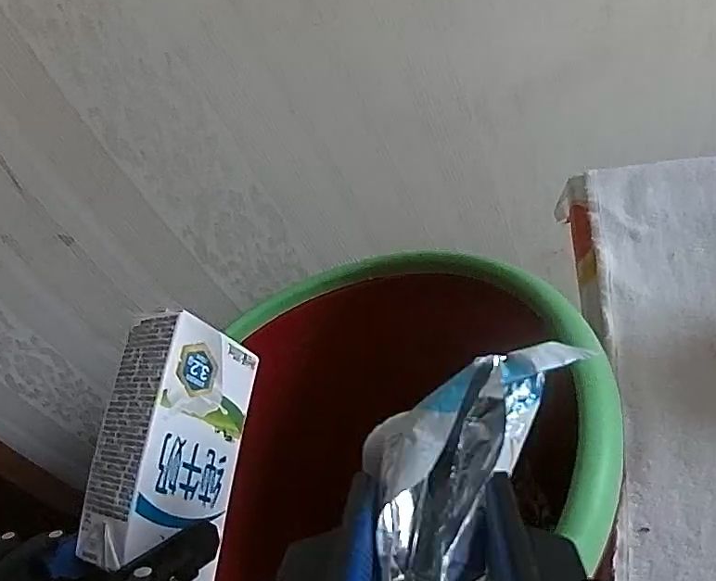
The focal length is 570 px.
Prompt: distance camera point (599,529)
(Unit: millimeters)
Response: Point (599,529) sits about 167 mm away.

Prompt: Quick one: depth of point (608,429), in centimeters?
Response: I'd say 18.4 cm.

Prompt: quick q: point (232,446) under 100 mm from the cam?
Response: No.

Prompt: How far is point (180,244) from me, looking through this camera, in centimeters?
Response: It's 46.3 cm away.

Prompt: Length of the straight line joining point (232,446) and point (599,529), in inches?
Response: The distance is about 6.0 in.

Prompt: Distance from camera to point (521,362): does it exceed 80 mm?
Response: Yes.

